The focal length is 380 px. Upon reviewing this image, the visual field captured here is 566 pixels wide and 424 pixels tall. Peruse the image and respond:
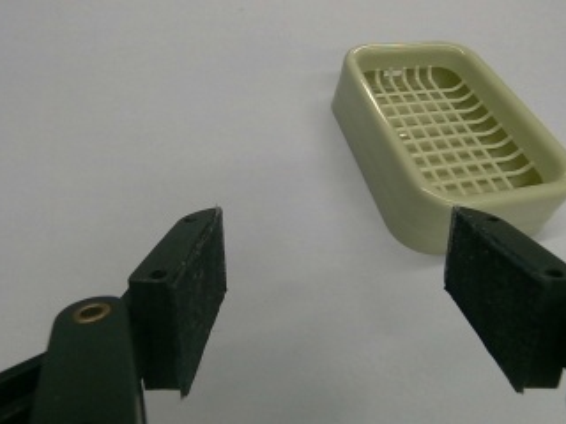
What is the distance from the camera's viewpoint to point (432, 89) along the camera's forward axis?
0.747ft

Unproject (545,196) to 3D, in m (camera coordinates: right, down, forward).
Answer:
(0.111, -0.006, 0.156)

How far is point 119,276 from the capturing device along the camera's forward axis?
0.154m

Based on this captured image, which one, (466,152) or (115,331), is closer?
(115,331)

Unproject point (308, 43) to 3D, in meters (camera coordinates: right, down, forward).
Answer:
(0.018, -0.120, 0.271)

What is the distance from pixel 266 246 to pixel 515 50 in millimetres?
264

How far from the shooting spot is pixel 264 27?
0.280 metres

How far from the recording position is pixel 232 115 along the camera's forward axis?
218mm

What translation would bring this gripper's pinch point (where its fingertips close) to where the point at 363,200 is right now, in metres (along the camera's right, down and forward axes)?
(0.025, -0.012, 0.074)

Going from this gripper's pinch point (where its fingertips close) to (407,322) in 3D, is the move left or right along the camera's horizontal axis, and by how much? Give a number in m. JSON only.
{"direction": "right", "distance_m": 0.035}

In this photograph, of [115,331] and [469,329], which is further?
[469,329]

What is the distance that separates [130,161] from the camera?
0.628ft

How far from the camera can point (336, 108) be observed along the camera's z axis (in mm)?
220

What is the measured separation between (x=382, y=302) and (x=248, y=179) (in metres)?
0.086

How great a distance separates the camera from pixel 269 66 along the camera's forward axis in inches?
9.86

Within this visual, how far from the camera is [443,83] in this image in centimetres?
23.1

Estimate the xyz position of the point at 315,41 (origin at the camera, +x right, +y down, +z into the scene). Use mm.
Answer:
(24, -123, 274)

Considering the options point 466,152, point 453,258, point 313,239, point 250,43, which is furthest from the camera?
point 250,43

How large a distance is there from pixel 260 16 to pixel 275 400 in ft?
0.872

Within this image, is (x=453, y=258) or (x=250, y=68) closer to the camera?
(x=453, y=258)

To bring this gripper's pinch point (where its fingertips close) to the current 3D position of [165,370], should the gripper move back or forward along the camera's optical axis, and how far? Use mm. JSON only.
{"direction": "back", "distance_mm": 42}

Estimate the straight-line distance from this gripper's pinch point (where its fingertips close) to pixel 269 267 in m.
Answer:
0.055

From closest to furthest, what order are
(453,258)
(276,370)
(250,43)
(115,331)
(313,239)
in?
(115,331) → (453,258) → (276,370) → (313,239) → (250,43)

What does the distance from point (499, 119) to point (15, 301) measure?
23.8 centimetres

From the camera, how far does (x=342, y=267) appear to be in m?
0.163

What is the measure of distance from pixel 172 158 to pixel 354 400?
138mm
